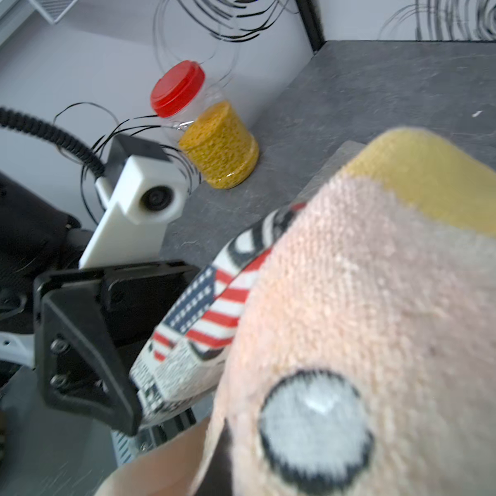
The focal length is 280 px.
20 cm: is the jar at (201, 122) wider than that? no
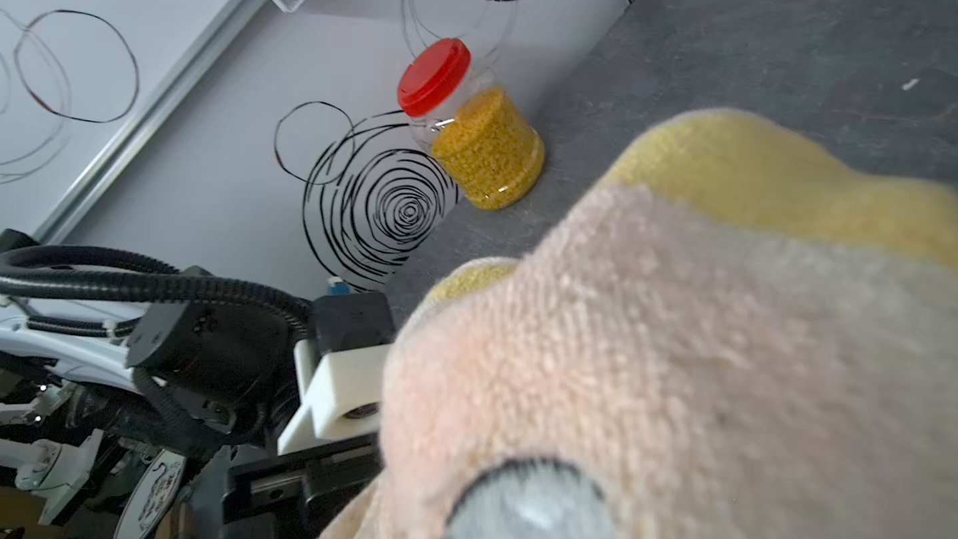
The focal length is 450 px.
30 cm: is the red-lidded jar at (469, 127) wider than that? no
